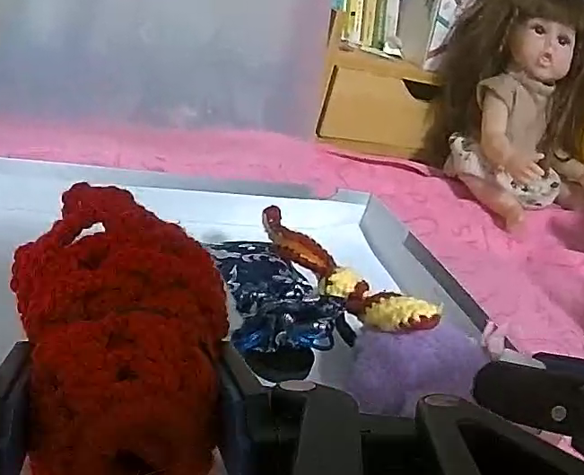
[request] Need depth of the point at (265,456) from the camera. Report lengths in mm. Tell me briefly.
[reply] The distance from the camera to the point at (265,456) is 102 mm.
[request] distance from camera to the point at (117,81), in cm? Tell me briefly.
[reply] Relative to the camera, the point at (117,81) sits at a depth of 50.1 cm.
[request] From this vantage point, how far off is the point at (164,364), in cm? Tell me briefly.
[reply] The point at (164,364) appears at a camera distance of 11.9 cm.
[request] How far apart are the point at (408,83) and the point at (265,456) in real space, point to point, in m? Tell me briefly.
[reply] The point at (265,456) lies at a distance from the point at (408,83) of about 0.600 m.
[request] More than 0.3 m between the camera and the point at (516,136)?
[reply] yes
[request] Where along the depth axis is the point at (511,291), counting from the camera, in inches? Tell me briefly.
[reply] The point at (511,291) lies at roughly 19.0 in from the camera.
